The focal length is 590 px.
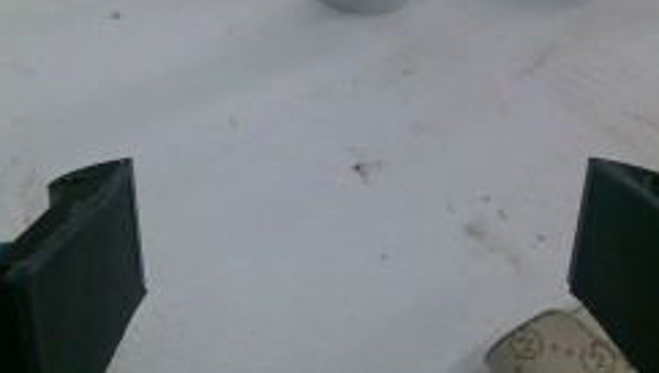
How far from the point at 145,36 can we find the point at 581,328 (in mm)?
230

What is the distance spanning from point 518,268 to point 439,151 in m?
0.062

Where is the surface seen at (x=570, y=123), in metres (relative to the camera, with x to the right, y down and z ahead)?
(0.113, -0.029, 0.281)

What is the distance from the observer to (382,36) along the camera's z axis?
0.313 metres

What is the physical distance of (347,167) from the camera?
0.786 feet

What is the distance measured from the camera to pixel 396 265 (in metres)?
0.209

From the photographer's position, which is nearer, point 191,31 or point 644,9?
point 191,31

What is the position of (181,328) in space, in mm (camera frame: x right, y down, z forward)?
(-46, 44, 181)

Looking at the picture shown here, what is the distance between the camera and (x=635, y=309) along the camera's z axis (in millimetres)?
91

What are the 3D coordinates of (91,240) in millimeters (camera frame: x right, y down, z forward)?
(-34, 8, 82)

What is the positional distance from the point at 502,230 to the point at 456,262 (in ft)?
0.089

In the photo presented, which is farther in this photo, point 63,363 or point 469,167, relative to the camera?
point 469,167

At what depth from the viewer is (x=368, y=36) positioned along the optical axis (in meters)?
0.311

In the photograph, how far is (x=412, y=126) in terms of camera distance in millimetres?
263

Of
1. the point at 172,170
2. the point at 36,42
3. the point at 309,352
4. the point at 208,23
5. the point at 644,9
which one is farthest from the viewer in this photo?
the point at 644,9

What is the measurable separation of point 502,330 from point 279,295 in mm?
74

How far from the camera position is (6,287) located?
0.065 metres

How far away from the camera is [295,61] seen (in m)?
0.288

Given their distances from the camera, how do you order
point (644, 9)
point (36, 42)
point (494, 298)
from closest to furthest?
1. point (494, 298)
2. point (36, 42)
3. point (644, 9)

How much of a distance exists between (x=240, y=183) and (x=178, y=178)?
0.024 m

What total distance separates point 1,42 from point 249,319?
18.7 centimetres

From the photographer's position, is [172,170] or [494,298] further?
[172,170]

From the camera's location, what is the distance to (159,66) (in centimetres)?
27.0
